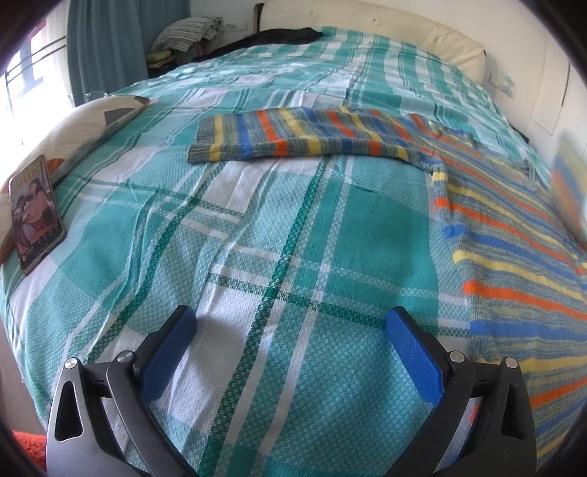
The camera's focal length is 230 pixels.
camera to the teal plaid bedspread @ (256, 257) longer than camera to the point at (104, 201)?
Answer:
No
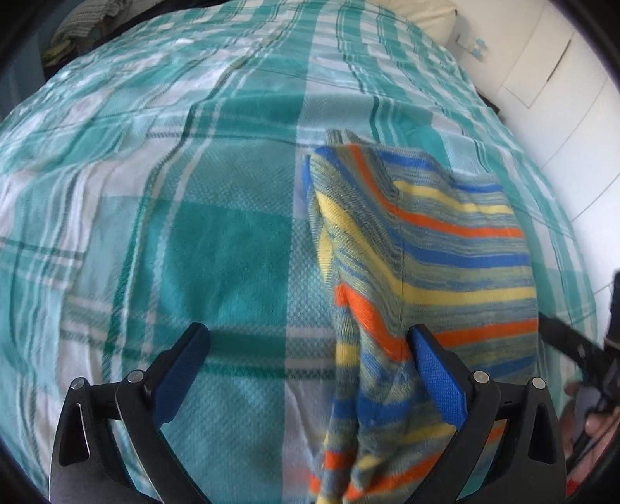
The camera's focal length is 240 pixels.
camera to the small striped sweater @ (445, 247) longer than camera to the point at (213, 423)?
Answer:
Yes
